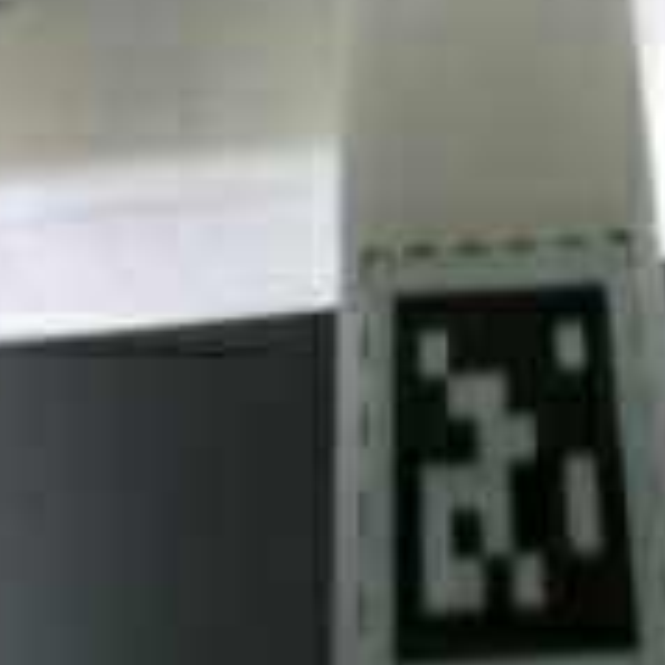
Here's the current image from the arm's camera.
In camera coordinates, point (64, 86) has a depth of 166 mm.
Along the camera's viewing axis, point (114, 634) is 311 mm out.
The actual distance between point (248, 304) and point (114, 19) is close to 38 mm.
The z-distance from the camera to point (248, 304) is 170 mm.
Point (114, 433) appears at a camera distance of 252 mm.
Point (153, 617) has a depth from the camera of 305 mm.
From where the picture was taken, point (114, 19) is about 169 mm away.
